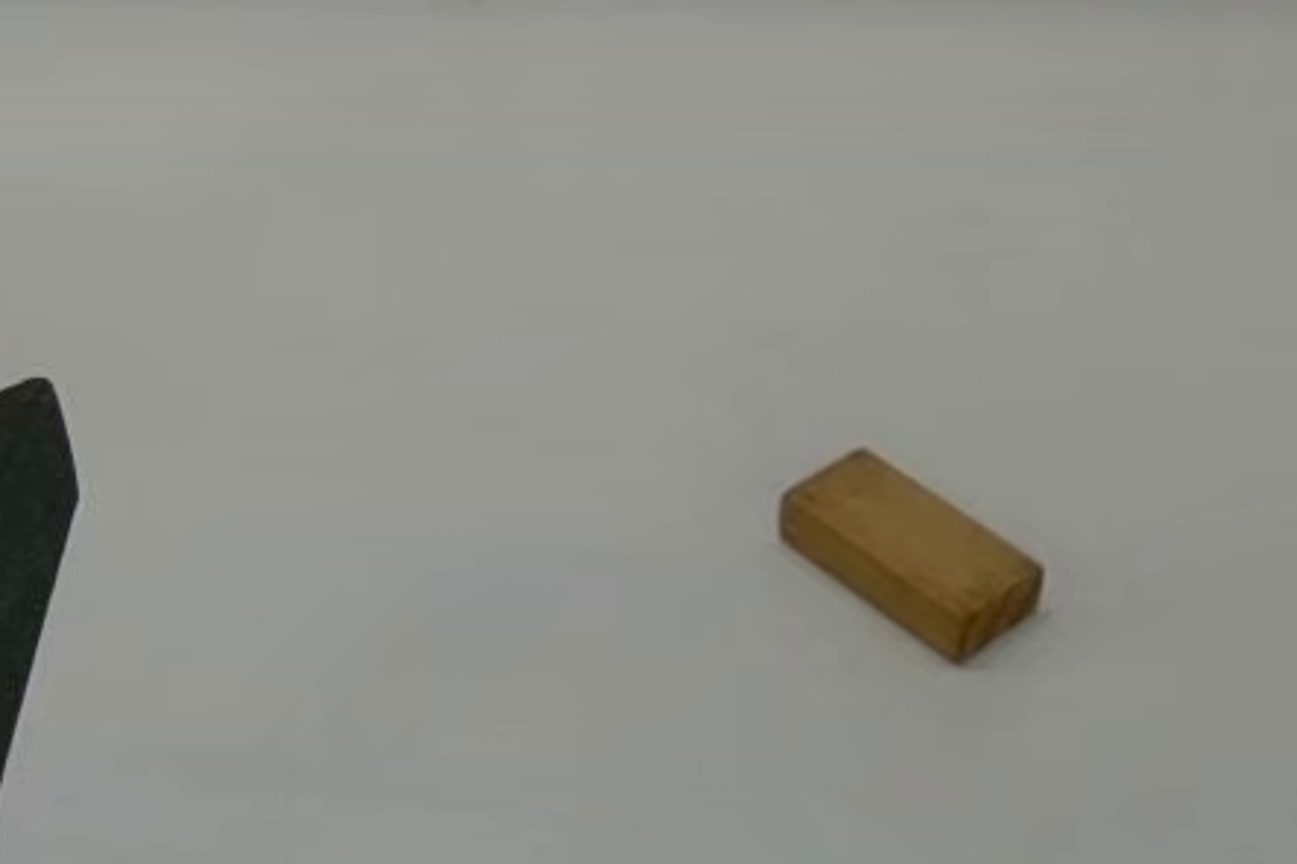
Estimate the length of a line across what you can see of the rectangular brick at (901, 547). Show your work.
True size ≈ 6.2 cm
Edge pixels: (803, 480), (1015, 626)
Size in pixels = √((1015 − 803)² + (626 − 480)²) = 257 px
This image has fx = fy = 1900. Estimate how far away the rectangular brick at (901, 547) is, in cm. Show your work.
Depth = focal length × true size ÷ size in pixels = 1900 × 6.2 ÷ 257 = 45.8 cm
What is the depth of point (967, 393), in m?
0.504
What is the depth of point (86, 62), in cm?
65.8
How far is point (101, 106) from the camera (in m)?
0.632
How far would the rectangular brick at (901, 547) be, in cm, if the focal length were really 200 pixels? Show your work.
Depth = focal length × true size ÷ size in pixels = 200 × 6.2 ÷ 257 = 4.8 cm
